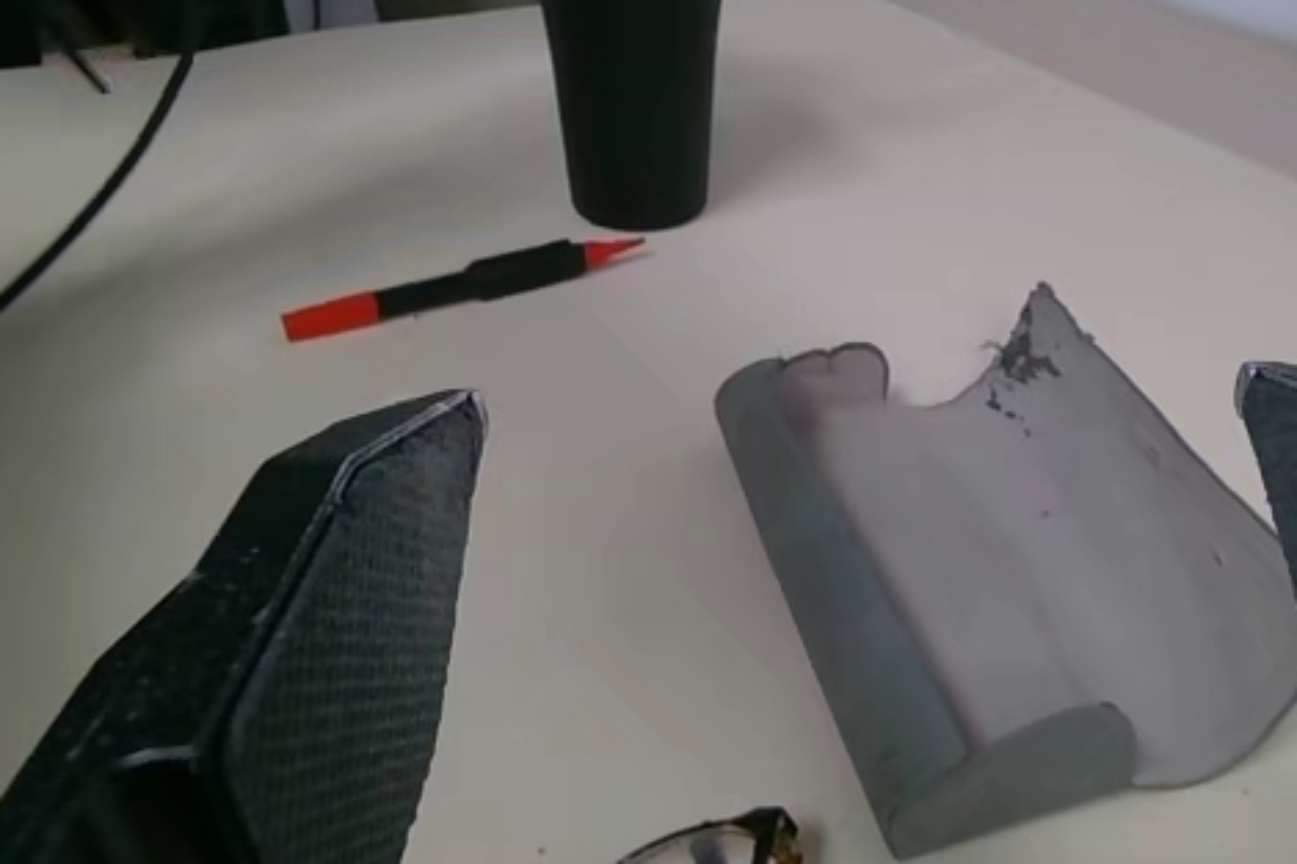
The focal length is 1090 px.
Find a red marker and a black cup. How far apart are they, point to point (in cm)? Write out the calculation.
Red marker: at (495, 277), depth ~ 41.3 cm
Black cup: at (630, 111), depth ~ 43.2 cm
Difference across the image ~ 8.3 cm
Depth difference = 43.2 - 41.3 = 1.9 cm
Total distance = sqrt(difference across the image**2 + depth difference**2) = sqrt(8.3**2 + 1.9**2) = 8.5 cm
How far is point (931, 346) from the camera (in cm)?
39.1
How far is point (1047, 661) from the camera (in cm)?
27.0
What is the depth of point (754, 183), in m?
0.512
